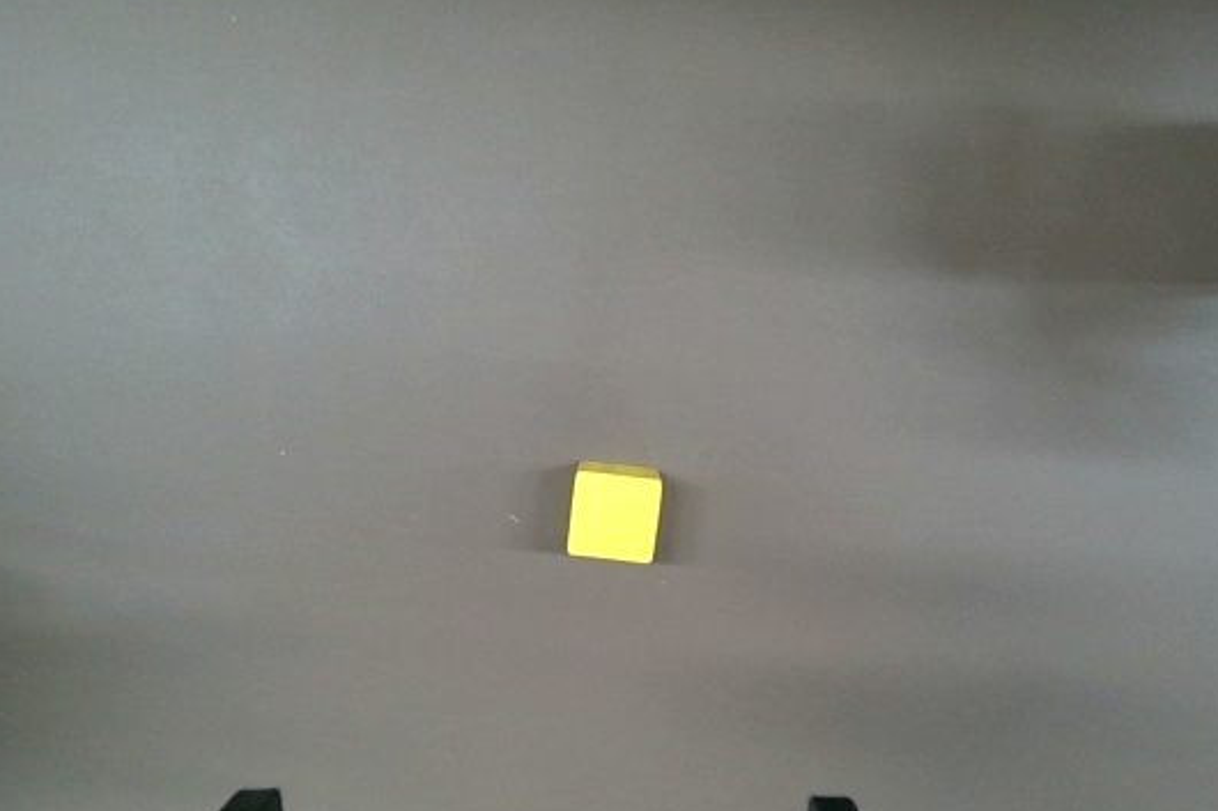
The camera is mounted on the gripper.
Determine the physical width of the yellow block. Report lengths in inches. 1.9 inches
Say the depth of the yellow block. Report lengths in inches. 20.2 inches
